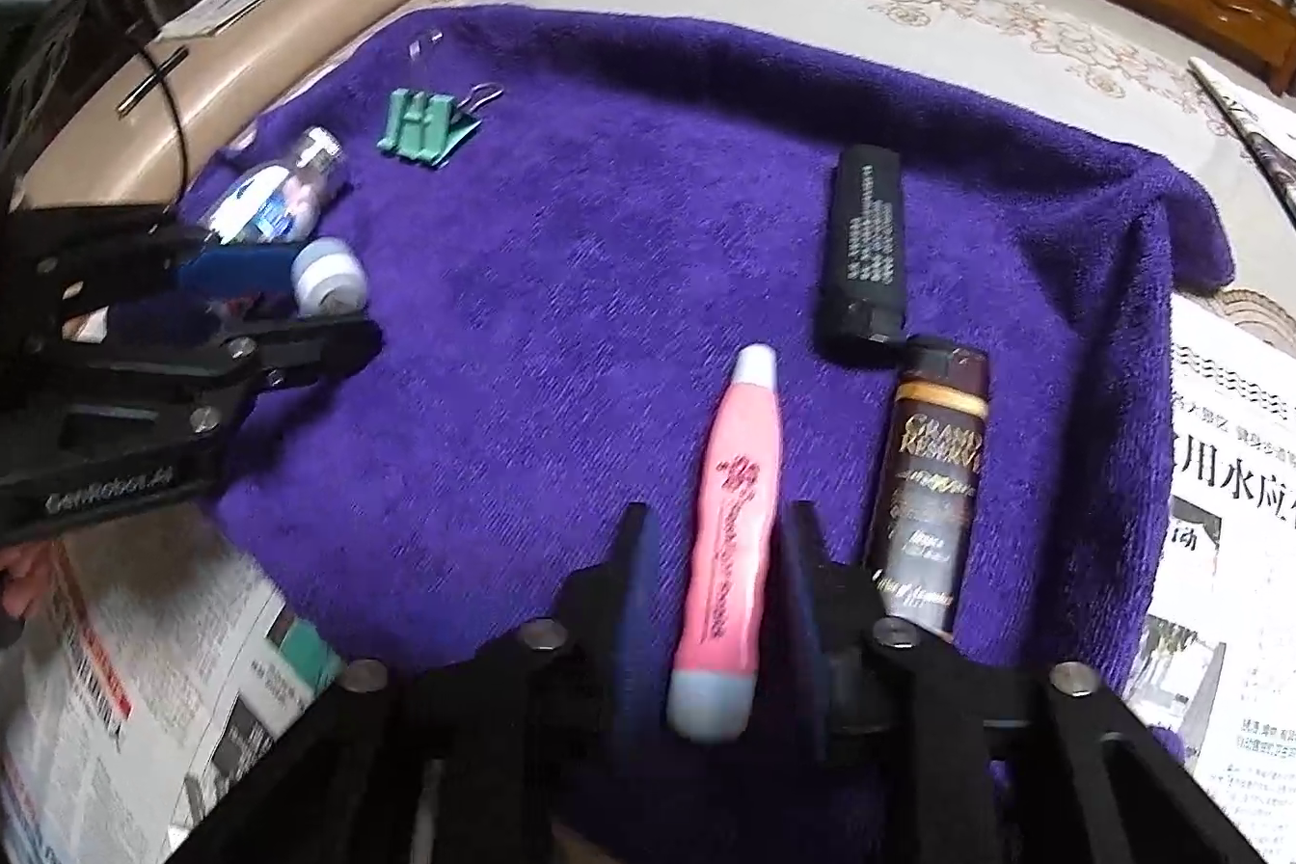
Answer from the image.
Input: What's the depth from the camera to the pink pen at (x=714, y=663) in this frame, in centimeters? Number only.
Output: 10.3
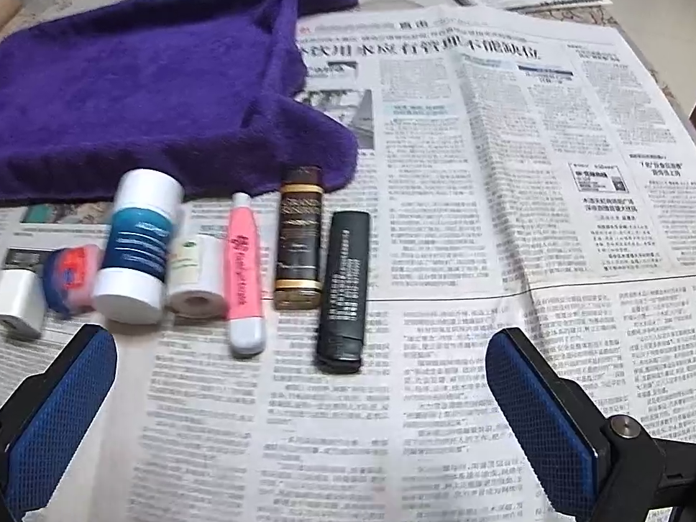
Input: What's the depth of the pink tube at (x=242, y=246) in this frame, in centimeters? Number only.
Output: 21.8
